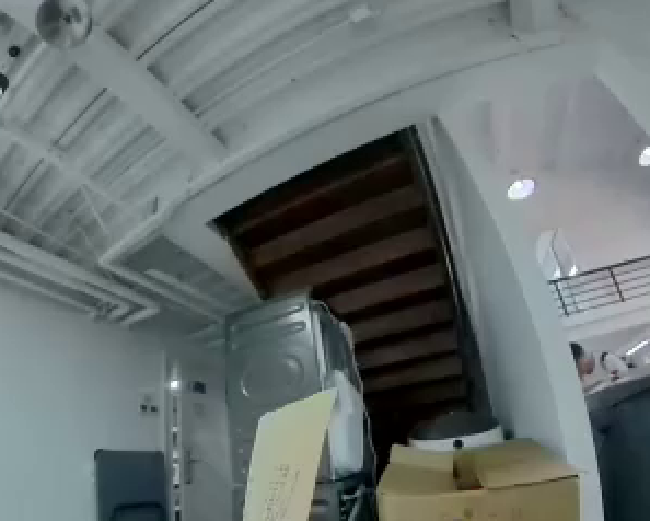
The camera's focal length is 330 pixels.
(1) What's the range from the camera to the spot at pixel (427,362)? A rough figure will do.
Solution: The depth is 2.52 meters.
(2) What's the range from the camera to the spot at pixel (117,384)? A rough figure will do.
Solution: The depth is 2.20 meters.
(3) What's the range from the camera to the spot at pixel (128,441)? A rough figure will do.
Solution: The depth is 2.02 meters.
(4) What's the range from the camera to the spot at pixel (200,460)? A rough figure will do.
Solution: The depth is 2.52 meters.
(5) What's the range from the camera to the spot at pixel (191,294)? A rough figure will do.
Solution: The depth is 2.43 meters.
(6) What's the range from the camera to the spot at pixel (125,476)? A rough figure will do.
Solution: The depth is 1.70 meters.
